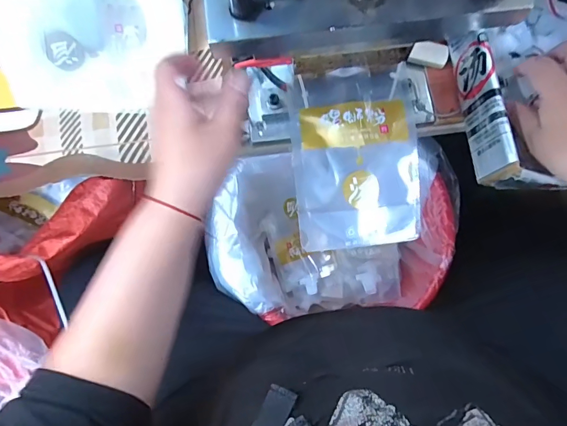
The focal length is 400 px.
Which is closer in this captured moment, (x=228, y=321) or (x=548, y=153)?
(x=548, y=153)

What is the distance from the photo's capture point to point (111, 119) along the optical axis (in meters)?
0.430

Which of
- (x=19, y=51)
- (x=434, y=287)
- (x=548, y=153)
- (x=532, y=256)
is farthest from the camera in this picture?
(x=434, y=287)

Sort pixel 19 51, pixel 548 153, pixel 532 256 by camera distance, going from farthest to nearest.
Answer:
1. pixel 532 256
2. pixel 19 51
3. pixel 548 153

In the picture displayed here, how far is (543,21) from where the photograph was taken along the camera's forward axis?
42.7cm

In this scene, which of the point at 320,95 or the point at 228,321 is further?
the point at 228,321

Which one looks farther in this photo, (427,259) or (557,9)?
(427,259)

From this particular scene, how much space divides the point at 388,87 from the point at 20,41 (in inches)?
14.65

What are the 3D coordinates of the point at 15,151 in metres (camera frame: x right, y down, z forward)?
(-0.282, -0.065, 0.422)

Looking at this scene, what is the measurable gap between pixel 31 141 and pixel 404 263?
56.3cm

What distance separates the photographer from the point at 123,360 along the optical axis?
31.0 centimetres

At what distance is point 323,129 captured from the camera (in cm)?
36.6

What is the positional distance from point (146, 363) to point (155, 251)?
0.092 metres

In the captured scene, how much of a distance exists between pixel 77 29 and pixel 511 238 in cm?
57.8

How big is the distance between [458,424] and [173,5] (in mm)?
454

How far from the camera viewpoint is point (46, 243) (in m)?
0.514

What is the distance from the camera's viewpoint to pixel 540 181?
1.159ft

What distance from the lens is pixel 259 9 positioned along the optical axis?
0.288m

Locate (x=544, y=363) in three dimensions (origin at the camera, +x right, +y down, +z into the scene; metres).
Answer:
(0.288, 0.166, 0.444)

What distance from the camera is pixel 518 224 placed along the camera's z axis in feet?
1.777

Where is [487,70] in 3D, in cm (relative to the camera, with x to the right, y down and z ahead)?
(19.7, -13.8, 38.8)

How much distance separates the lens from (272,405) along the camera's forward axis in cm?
31.6

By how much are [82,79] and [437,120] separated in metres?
0.384
